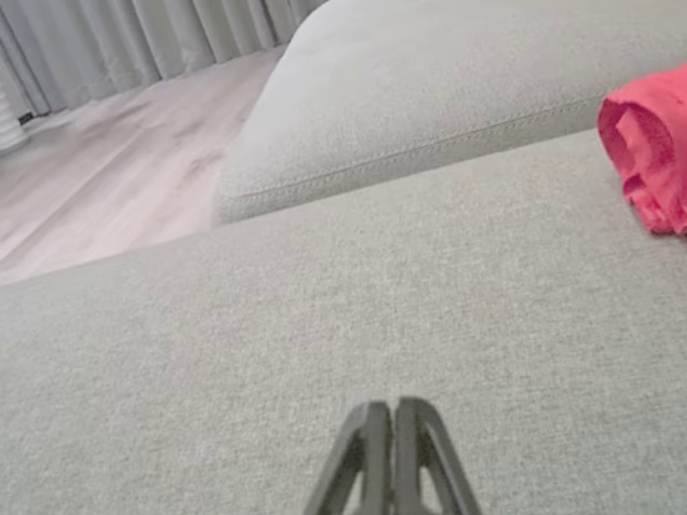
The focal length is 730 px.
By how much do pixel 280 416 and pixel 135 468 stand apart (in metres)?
0.054

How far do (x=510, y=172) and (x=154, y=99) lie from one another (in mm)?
3281

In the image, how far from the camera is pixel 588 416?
207mm

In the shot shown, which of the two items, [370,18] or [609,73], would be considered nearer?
[609,73]

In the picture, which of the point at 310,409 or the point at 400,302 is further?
the point at 400,302

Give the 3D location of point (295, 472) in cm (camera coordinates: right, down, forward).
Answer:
(-1.5, 6.8, 22.4)

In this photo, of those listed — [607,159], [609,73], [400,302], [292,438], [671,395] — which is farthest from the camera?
[609,73]

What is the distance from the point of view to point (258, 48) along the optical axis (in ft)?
12.778

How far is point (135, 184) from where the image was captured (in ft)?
7.415

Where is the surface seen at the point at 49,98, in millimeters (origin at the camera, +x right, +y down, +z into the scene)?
(-1564, -834, 4138)

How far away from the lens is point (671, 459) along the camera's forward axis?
18.5cm

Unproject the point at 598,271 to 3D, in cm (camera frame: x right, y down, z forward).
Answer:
(9.6, 0.5, 27.2)

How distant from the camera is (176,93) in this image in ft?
11.315

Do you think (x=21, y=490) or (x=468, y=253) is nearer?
(x=21, y=490)

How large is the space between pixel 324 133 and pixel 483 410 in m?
0.503

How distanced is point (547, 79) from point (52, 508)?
1.779 feet

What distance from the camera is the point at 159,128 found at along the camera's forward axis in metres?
2.882

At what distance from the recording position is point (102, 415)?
0.943 ft

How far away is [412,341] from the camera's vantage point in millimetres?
266

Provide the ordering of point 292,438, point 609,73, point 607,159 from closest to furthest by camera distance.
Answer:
point 292,438, point 607,159, point 609,73

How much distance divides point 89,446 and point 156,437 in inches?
1.14

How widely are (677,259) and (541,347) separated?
6.8 cm

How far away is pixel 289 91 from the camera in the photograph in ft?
2.869
